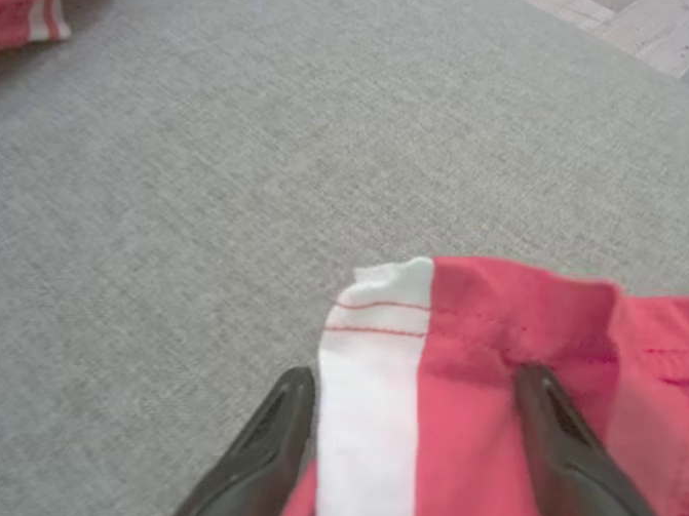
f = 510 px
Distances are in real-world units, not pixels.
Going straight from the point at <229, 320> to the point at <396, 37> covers 14.1 cm.
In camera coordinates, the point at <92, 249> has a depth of 14.5 cm.
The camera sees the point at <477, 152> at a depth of 16.7 cm.
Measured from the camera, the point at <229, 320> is 12.8 cm away.
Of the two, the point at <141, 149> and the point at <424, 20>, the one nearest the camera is the point at <141, 149>.
